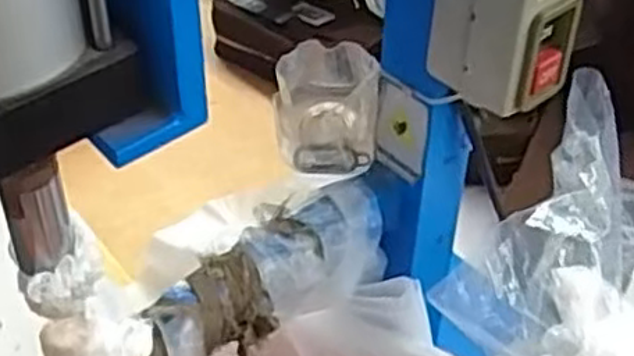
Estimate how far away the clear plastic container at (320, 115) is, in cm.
52.6
